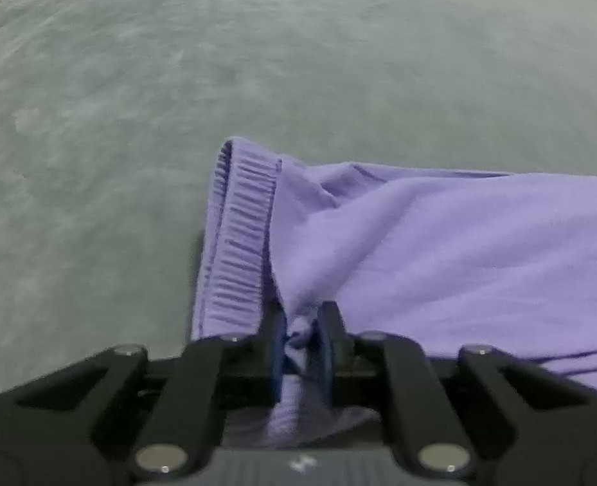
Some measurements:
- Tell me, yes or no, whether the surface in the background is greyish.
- Yes, it is greyish.
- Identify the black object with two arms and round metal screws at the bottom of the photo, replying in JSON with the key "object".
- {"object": "robot gripper"}
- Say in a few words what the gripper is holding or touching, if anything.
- a purple piece of clothing
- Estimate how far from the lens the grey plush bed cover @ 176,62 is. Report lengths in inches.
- 12.1 in.
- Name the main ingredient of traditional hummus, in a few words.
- chickpeas
